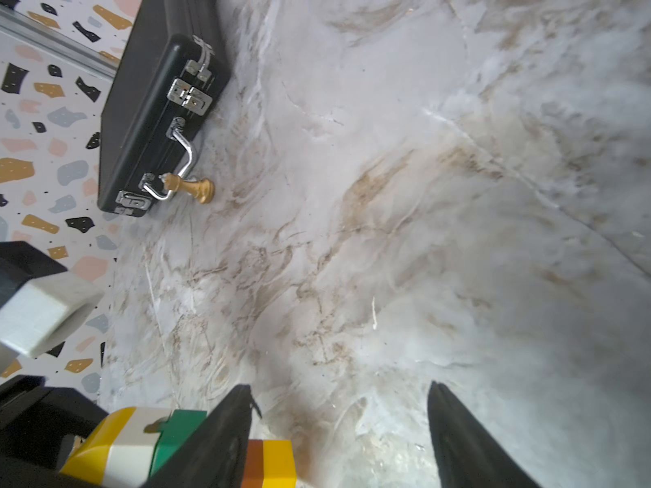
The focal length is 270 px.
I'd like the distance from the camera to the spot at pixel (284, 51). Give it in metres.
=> 0.266 metres
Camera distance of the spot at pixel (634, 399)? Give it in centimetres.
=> 9.2 centimetres
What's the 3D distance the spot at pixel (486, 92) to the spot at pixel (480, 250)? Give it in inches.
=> 3.0 inches
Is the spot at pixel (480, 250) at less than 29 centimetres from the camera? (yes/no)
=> yes
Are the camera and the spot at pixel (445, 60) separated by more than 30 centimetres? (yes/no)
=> no
